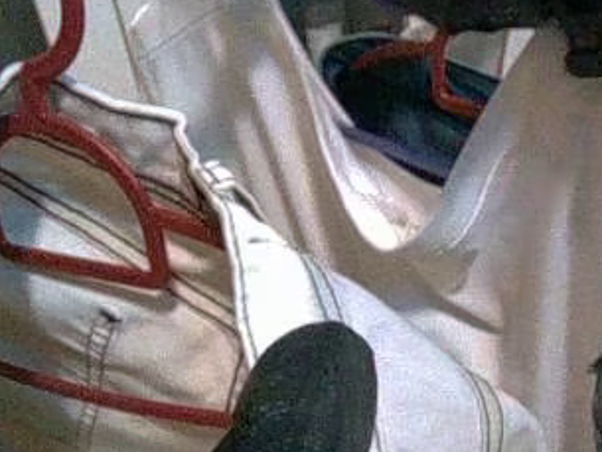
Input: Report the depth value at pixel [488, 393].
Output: The distance between the camera and pixel [488, 393] comes out to 284mm.
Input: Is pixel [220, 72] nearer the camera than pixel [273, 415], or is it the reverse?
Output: Depth-wise, of pixel [220, 72] and pixel [273, 415], the nearer is pixel [273, 415].
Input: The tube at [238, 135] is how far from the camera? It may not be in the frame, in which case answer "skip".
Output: skip
